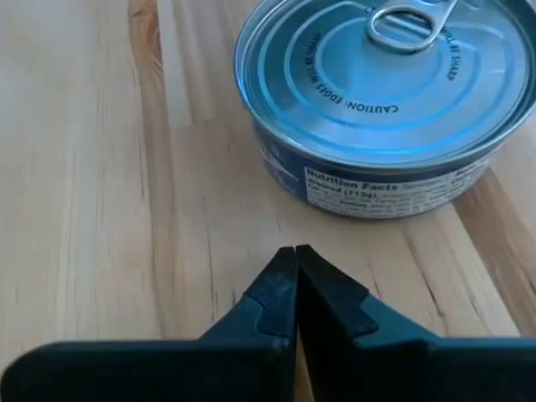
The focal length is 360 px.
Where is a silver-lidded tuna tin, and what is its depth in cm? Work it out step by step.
Pixel: (392, 85)
Endpoints: (249, 109), (532, 109)
Size in the image = 532 - 249 = 283 px
Actual size ≈ 6.9 cm
Depth = focal length × actual size / size in the image = 360 × 6.9 / 283 = 8.8 cm
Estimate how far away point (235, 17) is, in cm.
16.6
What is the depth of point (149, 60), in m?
0.157
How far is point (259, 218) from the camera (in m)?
0.117
